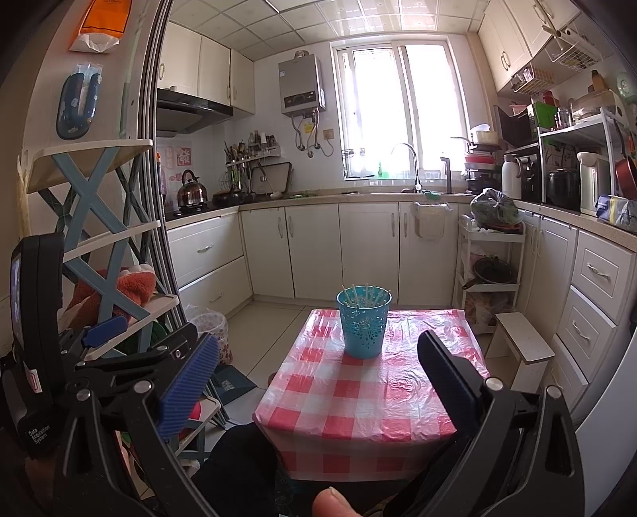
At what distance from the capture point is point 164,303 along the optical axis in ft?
1.426

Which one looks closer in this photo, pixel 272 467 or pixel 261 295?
pixel 272 467

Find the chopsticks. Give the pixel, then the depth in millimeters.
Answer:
[366, 292], 655 millimeters

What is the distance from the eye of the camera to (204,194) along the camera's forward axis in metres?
1.643

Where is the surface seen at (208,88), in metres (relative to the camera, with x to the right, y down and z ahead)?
(-0.852, -1.368, 1.369)

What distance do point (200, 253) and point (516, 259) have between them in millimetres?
1918

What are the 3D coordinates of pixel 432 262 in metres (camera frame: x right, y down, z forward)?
(0.717, -0.024, 1.420)

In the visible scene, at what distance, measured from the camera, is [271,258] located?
5.846 ft

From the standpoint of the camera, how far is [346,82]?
173.6 cm

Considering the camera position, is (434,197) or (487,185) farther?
(487,185)

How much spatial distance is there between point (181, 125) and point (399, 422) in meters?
2.184

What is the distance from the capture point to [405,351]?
61.0 centimetres

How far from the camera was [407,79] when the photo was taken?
1.561m

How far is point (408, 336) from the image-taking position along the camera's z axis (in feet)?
2.210

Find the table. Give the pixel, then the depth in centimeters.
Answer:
[370,402], 45.6 centimeters

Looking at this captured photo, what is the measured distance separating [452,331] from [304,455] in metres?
0.542

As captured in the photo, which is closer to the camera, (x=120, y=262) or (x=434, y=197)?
(x=120, y=262)

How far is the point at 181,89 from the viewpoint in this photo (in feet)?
3.744

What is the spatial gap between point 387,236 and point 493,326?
84.4 centimetres
